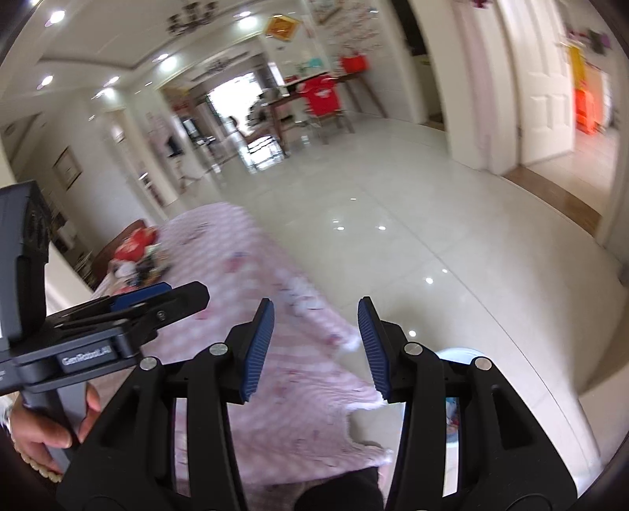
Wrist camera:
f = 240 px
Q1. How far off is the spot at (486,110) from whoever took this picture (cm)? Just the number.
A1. 99.5

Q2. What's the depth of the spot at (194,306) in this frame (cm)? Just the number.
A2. 12.9

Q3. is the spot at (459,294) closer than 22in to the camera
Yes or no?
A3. No

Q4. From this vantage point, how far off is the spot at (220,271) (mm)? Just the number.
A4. 261

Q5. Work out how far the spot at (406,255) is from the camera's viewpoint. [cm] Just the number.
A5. 107.9

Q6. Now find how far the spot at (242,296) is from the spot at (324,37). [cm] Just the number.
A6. 424.1

